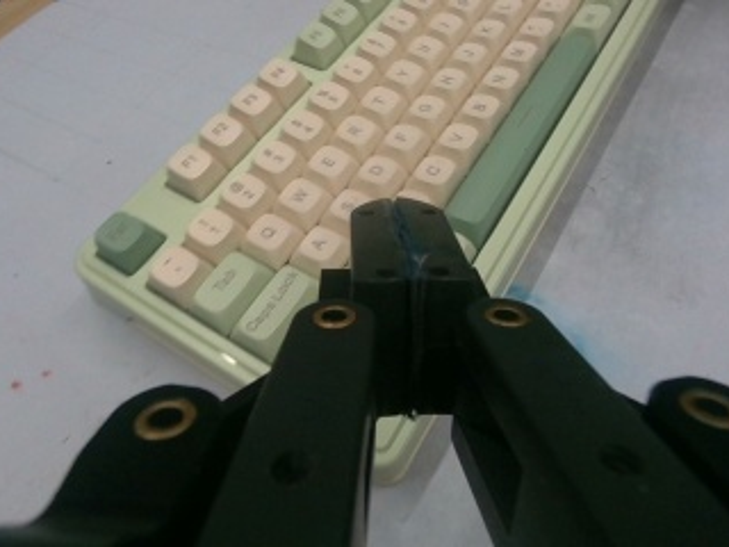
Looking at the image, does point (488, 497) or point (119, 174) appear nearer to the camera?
point (488, 497)

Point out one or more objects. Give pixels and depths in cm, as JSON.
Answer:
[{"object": "keyboard", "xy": [386, 126], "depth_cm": 20.1}]

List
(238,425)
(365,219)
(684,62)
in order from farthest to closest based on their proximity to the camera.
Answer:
(684,62), (365,219), (238,425)

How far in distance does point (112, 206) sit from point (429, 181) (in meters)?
0.16

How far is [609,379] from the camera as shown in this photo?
0.536ft

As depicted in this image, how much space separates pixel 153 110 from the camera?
10.77 inches

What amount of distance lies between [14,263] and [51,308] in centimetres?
3.8

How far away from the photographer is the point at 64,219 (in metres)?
0.24

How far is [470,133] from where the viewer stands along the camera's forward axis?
18.9cm

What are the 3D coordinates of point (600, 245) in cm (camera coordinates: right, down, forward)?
(9.1, -1.1, 19.0)

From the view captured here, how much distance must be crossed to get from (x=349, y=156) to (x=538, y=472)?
0.15 m

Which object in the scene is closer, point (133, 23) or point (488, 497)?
point (488, 497)

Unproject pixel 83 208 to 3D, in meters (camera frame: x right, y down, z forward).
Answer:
(-0.137, -0.032, 0.241)

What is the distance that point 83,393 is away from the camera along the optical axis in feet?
0.62

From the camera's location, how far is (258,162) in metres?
0.19

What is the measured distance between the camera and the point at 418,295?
0.284 ft

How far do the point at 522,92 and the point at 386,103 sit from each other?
0.191ft

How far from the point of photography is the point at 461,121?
198 mm
